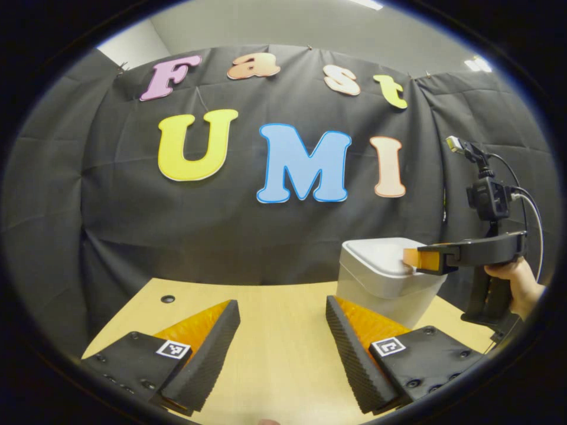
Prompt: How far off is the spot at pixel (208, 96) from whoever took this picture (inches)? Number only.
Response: 22.0

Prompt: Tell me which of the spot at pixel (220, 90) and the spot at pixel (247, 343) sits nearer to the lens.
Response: spot at pixel (247, 343)

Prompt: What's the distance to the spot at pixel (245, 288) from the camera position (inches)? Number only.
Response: 26.0

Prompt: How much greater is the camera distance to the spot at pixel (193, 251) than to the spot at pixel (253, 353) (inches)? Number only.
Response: 12.2

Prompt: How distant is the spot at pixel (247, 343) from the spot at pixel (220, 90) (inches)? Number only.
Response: 37.9

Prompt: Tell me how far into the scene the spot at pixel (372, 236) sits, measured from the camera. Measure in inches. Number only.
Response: 26.9

